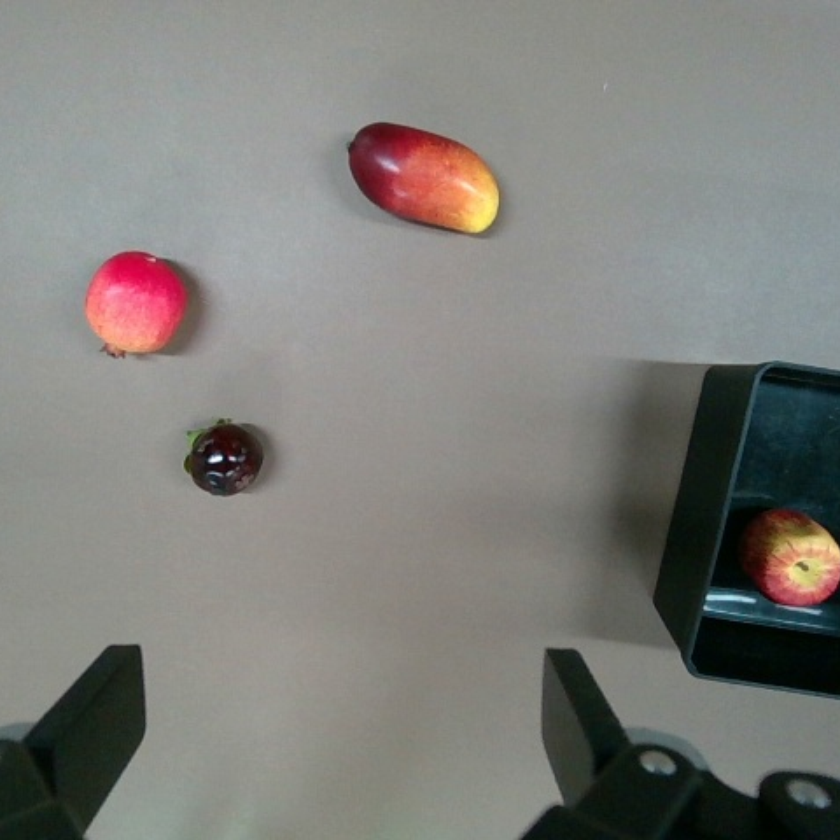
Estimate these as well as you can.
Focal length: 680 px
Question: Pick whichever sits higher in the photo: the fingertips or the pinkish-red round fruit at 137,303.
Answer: The pinkish-red round fruit at 137,303

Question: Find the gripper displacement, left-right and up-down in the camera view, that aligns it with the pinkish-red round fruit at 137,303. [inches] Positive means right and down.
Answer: [-7.0, -4.9]

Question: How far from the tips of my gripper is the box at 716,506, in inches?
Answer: 16.5

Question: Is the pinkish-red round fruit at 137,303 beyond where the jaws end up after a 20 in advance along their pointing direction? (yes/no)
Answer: No

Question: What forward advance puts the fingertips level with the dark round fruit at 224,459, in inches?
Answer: 15.2

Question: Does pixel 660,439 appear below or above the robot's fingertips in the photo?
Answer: Above

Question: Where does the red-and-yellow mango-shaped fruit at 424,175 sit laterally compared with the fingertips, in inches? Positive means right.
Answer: 1.5

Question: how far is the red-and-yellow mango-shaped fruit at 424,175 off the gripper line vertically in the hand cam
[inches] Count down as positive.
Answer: -8.5

